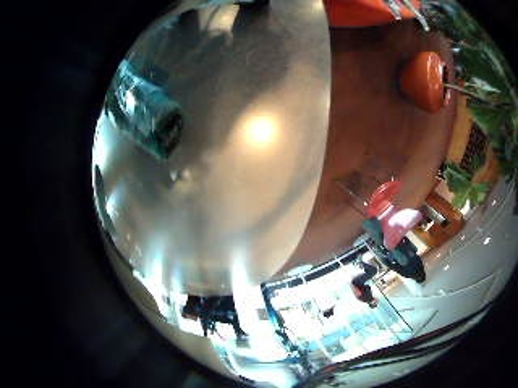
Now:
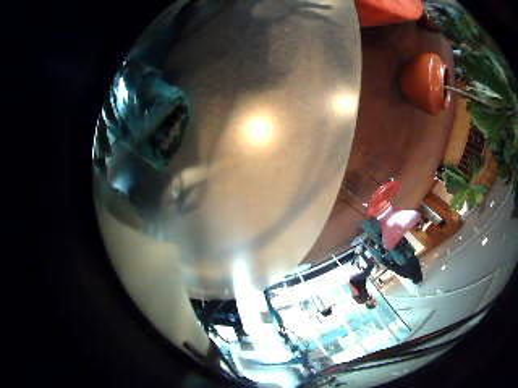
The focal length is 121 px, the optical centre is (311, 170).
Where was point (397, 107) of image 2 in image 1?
[396, 106]
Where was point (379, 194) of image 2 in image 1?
[379, 194]
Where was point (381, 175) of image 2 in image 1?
[381, 175]
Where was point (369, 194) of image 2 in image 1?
[370, 194]
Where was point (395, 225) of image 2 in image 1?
[396, 225]
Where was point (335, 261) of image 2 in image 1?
[337, 261]
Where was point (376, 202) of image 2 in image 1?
[376, 202]
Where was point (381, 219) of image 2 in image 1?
[382, 218]
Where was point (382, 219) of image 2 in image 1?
[383, 218]
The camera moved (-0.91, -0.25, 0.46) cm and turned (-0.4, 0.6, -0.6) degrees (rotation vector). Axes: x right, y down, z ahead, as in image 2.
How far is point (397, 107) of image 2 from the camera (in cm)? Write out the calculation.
In image 1: (396, 106)
Lens distortion: too large to triangulate
Depth by eye ≈ 106.6 cm
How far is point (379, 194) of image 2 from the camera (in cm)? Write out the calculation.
In image 1: (379, 194)
Lens distortion: too large to triangulate
Depth by eye ≈ 95.1 cm
